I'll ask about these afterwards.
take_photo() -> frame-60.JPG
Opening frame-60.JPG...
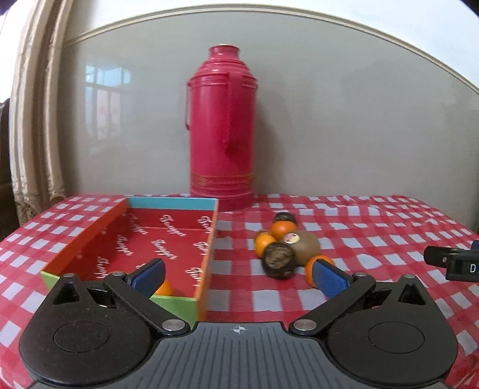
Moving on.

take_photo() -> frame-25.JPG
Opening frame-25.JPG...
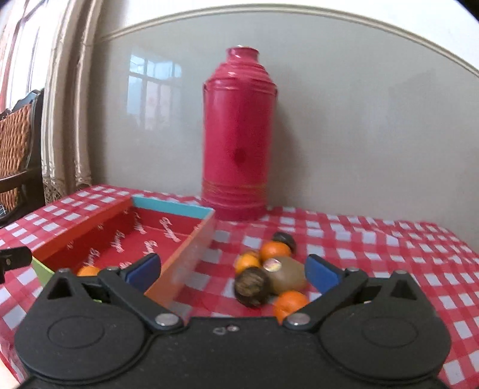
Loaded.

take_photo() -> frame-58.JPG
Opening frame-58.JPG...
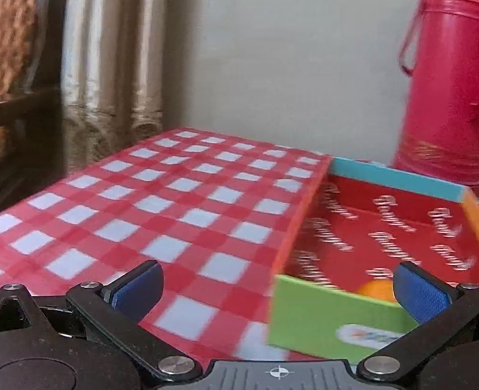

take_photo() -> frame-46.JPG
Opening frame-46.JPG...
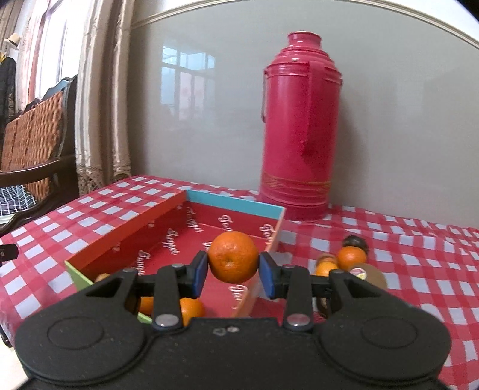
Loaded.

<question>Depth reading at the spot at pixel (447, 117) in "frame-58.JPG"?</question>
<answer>Roughly 39.6 cm.</answer>
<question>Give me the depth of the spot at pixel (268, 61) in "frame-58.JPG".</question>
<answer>I'd estimate 61.7 cm.</answer>
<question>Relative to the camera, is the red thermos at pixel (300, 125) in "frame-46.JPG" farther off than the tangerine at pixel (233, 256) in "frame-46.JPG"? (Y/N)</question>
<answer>Y</answer>
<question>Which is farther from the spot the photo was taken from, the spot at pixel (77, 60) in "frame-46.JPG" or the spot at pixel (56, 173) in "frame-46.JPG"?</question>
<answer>The spot at pixel (77, 60) in "frame-46.JPG" lies farther out.</answer>
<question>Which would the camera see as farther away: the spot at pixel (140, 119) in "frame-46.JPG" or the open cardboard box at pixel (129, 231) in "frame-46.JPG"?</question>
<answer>The spot at pixel (140, 119) in "frame-46.JPG" is the more distant one.</answer>
